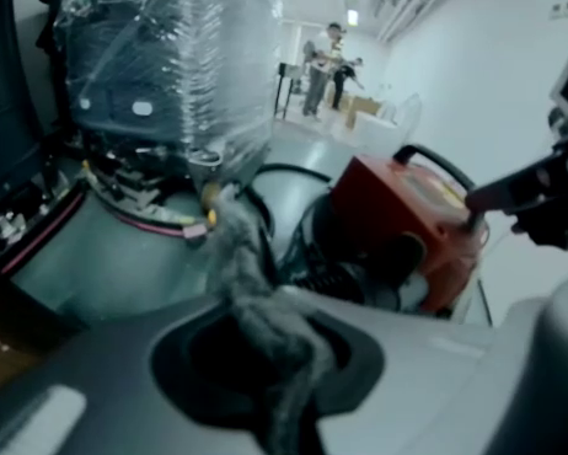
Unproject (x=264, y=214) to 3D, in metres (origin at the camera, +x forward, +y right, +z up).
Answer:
(0.701, -0.072, 0.048)

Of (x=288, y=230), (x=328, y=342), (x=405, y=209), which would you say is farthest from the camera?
(x=288, y=230)

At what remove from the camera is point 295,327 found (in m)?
0.086

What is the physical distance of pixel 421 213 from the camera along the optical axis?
141mm

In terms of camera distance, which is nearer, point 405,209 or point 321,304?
point 321,304

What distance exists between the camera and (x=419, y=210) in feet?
0.470

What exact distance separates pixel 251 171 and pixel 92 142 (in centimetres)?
59.2

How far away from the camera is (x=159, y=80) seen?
25.2cm

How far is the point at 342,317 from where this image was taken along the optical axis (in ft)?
0.271

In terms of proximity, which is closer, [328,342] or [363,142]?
[328,342]

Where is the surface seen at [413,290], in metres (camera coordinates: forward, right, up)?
(0.146, 0.111, -0.057)

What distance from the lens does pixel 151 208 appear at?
18.54 inches

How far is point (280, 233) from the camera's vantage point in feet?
2.200

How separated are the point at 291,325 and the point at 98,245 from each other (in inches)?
26.11

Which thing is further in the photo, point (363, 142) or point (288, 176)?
point (363, 142)

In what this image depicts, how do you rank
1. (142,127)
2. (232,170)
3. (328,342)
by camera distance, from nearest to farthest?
(328,342) < (142,127) < (232,170)

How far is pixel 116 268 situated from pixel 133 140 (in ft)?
1.184

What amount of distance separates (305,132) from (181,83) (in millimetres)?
1466

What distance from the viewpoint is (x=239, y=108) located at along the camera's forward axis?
1.393 feet

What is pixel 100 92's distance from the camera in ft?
0.796

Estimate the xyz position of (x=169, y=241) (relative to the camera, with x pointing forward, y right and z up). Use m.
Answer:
(0.502, -0.345, -0.052)

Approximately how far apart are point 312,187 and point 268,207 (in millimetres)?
326

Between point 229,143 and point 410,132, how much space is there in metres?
2.640
